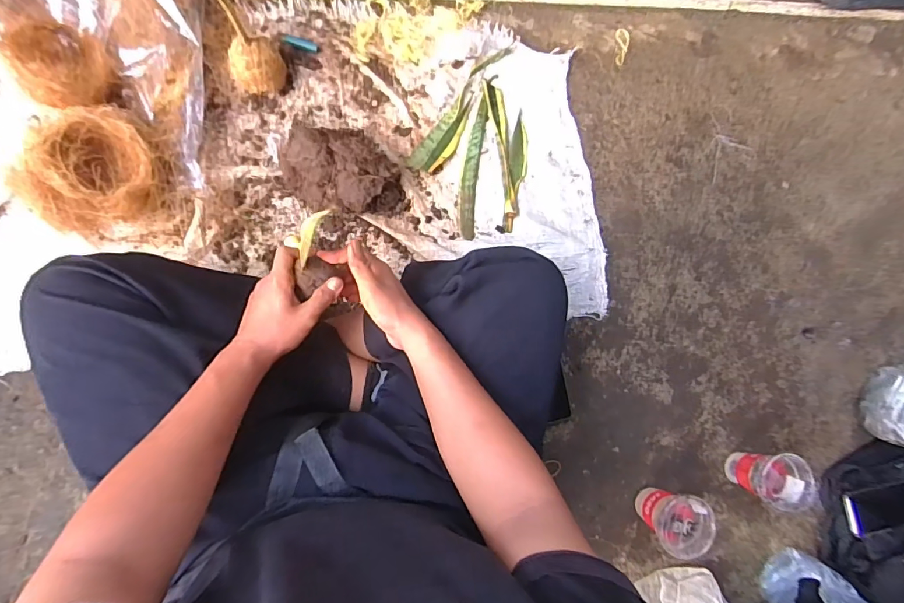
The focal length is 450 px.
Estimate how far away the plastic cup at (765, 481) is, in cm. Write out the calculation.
Edges: (727, 478), (816, 481)
Physical size ~ 15.2 cm
Size in pixels = sqrt((816 - 727)**2 + (481 - 478)**2) = 89 px
Distance from the camera = focal length * physical size / size in pixels = 450 * 15.2 / 89 = 76.9 cm
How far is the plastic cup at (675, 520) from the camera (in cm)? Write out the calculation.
Edges: (636, 513), (714, 513)
Physical size ~ 12.8 cm
Size in pixels = 714 - 636 = 78 px
Distance from the camera = focal length * physical size / size in pixels = 450 * 12.8 / 78 = 73.8 cm
